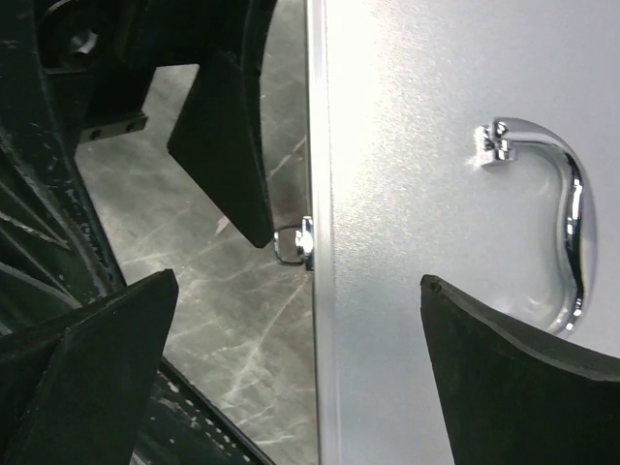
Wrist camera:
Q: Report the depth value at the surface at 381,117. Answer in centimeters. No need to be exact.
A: 18 centimeters
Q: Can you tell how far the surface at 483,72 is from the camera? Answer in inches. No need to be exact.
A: 7 inches
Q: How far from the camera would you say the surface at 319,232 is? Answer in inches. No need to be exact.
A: 7 inches
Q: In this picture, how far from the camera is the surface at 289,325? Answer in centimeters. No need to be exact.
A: 34 centimeters
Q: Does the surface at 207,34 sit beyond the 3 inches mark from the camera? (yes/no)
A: Yes
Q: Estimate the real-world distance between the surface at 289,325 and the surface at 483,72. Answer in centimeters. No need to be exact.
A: 23 centimeters
